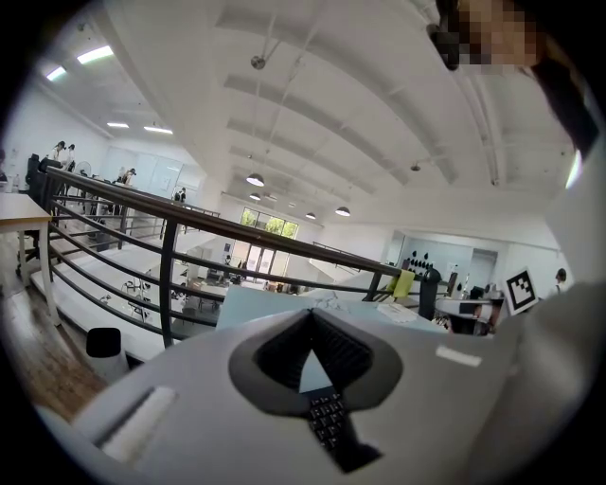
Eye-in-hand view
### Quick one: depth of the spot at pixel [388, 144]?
About 2547 millimeters

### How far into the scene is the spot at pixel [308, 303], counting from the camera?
About 617 millimeters

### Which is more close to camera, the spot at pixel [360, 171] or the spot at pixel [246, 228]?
The spot at pixel [246, 228]

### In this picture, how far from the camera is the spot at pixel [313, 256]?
About 798 millimeters

